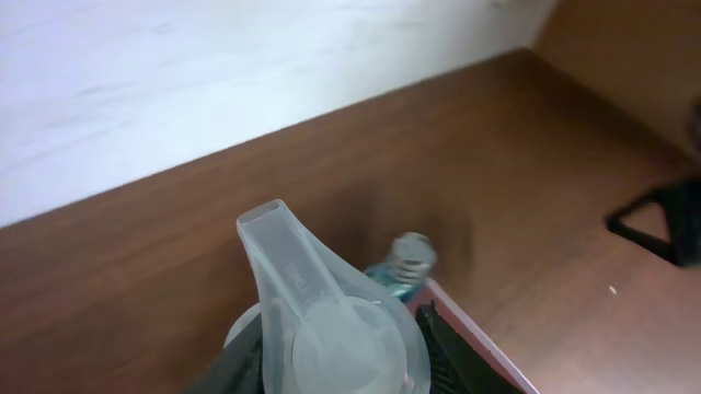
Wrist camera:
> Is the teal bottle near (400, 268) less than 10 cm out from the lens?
No
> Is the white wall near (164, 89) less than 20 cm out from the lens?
No
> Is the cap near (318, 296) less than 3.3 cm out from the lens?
No
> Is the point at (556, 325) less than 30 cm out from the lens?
No
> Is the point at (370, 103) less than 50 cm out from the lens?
No
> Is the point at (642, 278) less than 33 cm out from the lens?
No
